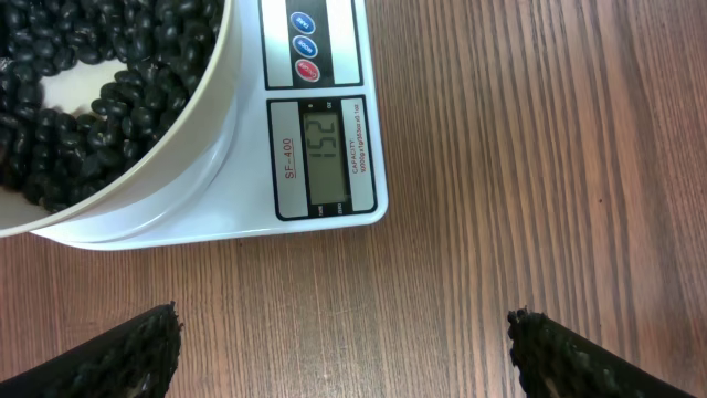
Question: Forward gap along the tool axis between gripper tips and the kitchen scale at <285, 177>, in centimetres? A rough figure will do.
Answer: About 11 centimetres along the axis.

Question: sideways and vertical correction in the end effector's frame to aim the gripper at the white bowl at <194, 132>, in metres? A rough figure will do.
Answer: Go 0.06 metres to the left and 0.04 metres up.

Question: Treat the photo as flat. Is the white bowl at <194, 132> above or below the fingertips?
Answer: The white bowl at <194, 132> appears above the fingertips in the photo.

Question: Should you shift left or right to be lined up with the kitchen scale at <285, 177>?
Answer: Left.

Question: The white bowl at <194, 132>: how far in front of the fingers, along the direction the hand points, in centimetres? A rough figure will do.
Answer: It's 5 centimetres.

